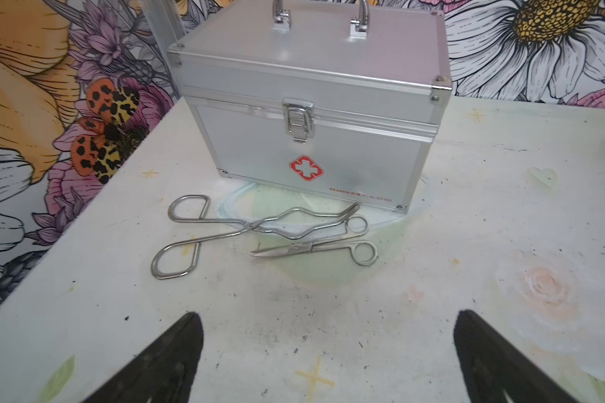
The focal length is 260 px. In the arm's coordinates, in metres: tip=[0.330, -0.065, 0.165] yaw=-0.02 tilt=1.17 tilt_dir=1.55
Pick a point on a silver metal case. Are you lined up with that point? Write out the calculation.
Silver metal case: at (318, 106)
Spot straight below the gripper: (334, 377)
Gap right in the picture ~ -0.013 m
Gap up in the picture ~ 0.179 m
Picture right, in the arm's axes = (cos(yaw), sin(yaw)) = (cos(-0.02), sin(-0.02)) = (1.000, -0.020)
Picture up, in the arm's axes = (-sin(yaw), cos(yaw)) = (0.020, 1.000)
Move = gap right * picture right + gap up * picture up = -0.013 * (1.000, -0.020) + 0.179 * (0.020, 1.000) = (-0.009, 0.179) m
Goal = tip + move = (0.330, -0.065) + (-0.009, 0.179) = (0.321, 0.114) m
Length of the move = sqrt((-0.009)**2 + 0.179**2) = 0.179 m
Lined up (within 0.02 m)? 0.179 >= 0.02, so no
